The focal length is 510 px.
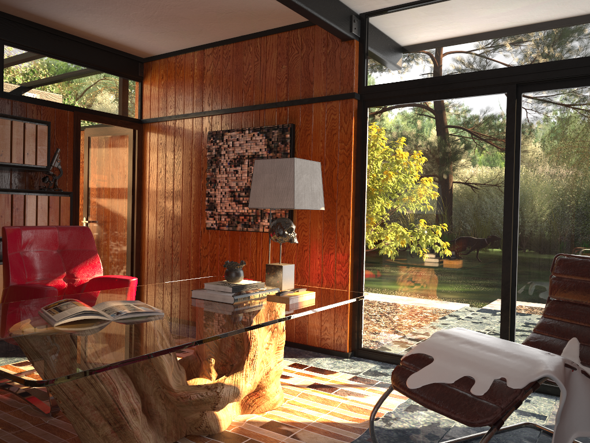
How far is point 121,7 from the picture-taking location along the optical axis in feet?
12.5

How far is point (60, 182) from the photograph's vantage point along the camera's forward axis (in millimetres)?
4414

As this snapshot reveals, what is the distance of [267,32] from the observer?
4218 millimetres

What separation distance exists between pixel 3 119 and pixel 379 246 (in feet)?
9.46

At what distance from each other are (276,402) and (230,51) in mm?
3026

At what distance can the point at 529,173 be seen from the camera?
3232 millimetres

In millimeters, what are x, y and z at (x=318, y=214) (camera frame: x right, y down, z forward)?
(185, -56, 3958)

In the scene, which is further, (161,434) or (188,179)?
(188,179)

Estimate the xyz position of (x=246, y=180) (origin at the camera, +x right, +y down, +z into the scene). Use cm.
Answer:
(-41, -34, 427)

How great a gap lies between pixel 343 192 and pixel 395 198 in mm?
397

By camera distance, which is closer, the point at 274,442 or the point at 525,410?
the point at 274,442

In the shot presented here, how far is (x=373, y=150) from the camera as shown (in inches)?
149

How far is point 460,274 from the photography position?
11.3 feet

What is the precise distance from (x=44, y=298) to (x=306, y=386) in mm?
1600

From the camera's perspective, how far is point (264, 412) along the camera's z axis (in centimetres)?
273

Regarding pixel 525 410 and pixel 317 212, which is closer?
pixel 525 410

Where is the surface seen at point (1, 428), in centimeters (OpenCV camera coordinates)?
(-141, 99, 245)

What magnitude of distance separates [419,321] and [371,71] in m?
1.85

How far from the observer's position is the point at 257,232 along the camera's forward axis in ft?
13.9

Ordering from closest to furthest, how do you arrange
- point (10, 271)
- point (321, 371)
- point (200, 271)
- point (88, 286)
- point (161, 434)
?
1. point (161, 434)
2. point (10, 271)
3. point (88, 286)
4. point (321, 371)
5. point (200, 271)

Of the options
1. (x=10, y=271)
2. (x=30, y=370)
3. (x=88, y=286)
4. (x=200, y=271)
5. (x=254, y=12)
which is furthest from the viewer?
(x=200, y=271)

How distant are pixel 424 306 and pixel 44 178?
3.10 meters

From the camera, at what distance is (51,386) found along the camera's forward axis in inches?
72.4
